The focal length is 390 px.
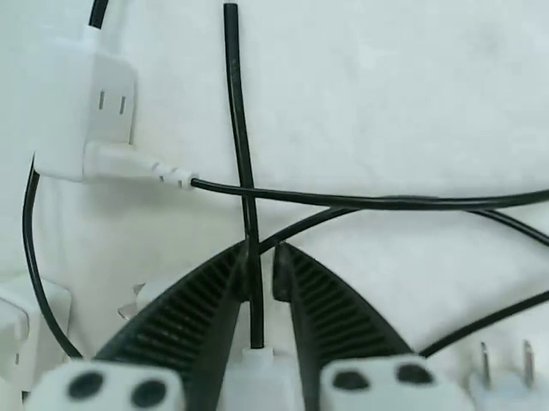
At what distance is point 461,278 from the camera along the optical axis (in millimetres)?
134

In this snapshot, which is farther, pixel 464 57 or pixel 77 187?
pixel 77 187

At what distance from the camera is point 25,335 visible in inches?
6.65

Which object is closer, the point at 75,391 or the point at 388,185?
the point at 75,391

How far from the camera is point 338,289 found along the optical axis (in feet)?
0.352

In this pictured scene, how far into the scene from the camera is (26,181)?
0.588ft

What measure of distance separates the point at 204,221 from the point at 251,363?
59mm

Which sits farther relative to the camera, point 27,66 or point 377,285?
point 27,66

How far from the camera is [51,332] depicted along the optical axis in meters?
0.177

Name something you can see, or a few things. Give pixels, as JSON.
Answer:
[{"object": "thin black cord", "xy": [241, 128]}]

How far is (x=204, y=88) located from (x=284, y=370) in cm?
11.3

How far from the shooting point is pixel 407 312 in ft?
0.462

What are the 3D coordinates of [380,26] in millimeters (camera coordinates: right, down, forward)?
(32, -59, 128)

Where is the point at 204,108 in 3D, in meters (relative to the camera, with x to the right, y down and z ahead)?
(-0.031, -0.038, 0.150)

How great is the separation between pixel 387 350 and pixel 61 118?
0.128m

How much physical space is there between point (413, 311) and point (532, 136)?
0.230 feet

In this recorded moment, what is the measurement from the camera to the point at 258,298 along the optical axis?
5.57 inches

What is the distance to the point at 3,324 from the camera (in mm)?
160
